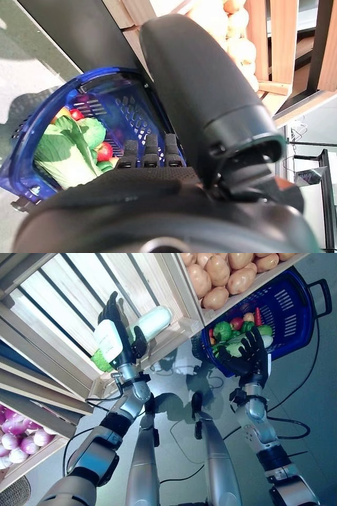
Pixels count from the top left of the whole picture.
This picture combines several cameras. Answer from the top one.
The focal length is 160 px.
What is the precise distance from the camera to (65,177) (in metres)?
0.315

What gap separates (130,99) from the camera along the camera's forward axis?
0.396 meters

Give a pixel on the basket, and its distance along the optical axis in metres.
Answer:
(134, 105), 0.406 metres

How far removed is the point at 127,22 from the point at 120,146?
394 millimetres

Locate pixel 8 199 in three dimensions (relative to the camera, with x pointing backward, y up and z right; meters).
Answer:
(-0.403, -0.200, -0.404)

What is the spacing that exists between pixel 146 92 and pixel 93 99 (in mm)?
178

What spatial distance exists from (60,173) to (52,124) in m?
0.099

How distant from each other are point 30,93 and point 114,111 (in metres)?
0.227

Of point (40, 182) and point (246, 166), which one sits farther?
point (40, 182)

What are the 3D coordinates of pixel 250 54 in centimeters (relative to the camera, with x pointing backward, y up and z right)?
(-42.4, 17.9, 22.6)

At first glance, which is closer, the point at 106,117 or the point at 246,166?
the point at 246,166

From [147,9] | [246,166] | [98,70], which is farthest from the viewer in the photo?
[98,70]

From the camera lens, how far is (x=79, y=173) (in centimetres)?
33.2

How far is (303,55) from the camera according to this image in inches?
24.72

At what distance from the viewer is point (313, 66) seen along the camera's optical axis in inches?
17.61

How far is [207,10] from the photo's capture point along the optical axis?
0.243 m

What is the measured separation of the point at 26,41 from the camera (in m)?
0.425

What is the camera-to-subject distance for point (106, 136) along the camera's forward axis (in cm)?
51.3
